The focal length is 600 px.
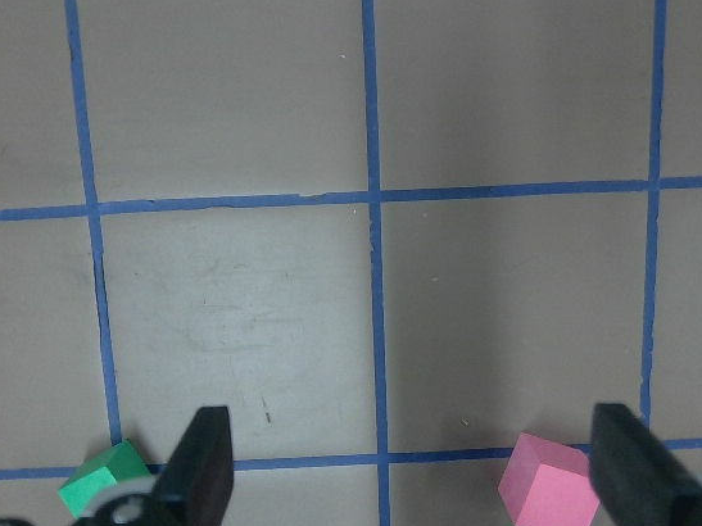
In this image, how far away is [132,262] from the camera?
519 mm

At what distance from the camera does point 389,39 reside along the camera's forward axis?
19.34 inches

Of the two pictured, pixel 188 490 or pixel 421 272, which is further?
pixel 421 272

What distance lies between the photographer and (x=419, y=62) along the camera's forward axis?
1.619 feet

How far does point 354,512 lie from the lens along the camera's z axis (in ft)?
1.80

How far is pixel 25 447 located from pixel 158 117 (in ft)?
1.04

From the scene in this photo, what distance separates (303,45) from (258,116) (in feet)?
0.22

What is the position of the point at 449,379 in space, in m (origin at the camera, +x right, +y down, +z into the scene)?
(0.088, 0.104, 0.532)

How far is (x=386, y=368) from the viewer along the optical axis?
20.90 inches

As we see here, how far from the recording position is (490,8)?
487mm

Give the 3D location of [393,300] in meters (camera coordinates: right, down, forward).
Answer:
(0.037, 0.033, 0.522)

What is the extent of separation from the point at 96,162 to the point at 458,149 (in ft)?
0.99

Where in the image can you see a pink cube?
(547, 486)

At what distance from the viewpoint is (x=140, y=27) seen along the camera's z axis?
0.49 m

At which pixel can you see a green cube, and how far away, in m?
[99,479], 0.493 m

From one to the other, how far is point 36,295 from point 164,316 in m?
0.11

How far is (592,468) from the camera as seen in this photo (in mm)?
141

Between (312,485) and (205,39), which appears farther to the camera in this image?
(312,485)
